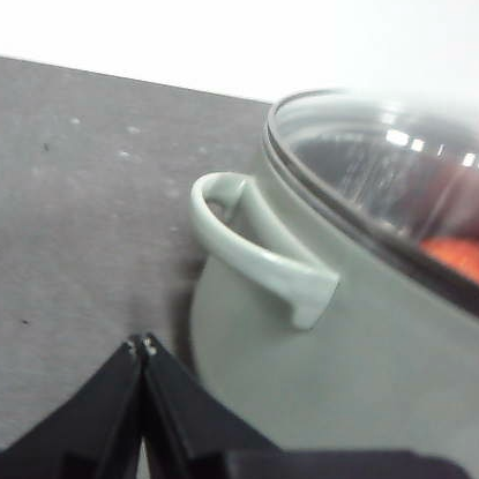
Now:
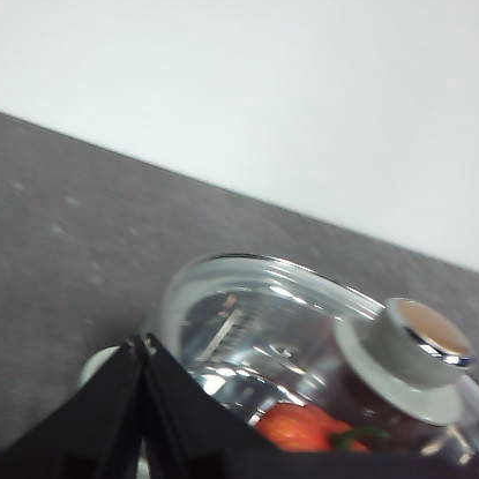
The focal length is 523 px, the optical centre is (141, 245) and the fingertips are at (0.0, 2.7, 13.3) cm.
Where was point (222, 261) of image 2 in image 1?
[308, 102]
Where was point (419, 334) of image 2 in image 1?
out of view
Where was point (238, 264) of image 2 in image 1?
[332, 108]
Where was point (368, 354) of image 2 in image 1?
out of view
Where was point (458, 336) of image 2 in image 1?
out of view
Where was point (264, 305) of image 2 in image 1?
[377, 158]
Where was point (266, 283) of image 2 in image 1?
[375, 130]
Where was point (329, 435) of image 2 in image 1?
out of view
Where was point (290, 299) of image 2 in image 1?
[405, 149]
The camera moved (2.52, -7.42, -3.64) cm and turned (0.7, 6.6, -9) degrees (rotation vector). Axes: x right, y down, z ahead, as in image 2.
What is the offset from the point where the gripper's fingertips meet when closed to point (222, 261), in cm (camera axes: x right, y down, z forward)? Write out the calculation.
Same point in image 1: (308, 102)
Lens distortion: small
Without the rotation = (308, 102) rotated by (-0.7, -6.6, 9) degrees = (262, 135)
Parallax in y = 135 - 261 = -126 px
Pixels from centre = 135 - 245 = -110 px
Depth = (focal length * move down - pixels from centre * move ahead) / parallax = (523 * (-7.42) - (-110) * (-3.64)) / (-126) = (-3880.66 - 400.4) / (-126) = -4281.06 / (-126) = 34.0 cm
Right of the camera = (x - centre x) * depth / focal length = (222 - 141) * 34.0 / 523 = 5.3 cm
Down from the camera = (y - centre y) * depth / focal length = (261 - 245) * 34.0 / 523 = 1.0 cm
Offset = (right, down, depth) - fingertips = (5.3, 1.0, 34.0) - (0.0, 2.7, 13.3) = (5.3, -1.7, 20.7) cm
Between the fingers? no
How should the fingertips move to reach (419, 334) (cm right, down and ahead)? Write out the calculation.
Same point in image 1: out of view, so can't triangulate
Depth by eye ≈ 24.3 cm
Right of the camera = (x - centre x) * depth / focal length = (419 - 141) * 24.3 / 523 = 12.9 cm
Down from the camera = (y - centre y) * depth / focal length = (334 - 245) * 24.3 / 523 = 4.1 cm
Offset = (right, down, depth) - fingertips = (12.9, 4.1, 24.3) - (0.0, 2.7, 13.3) = (12.9, 1.4, 11.0) cm
Between the fingers? no
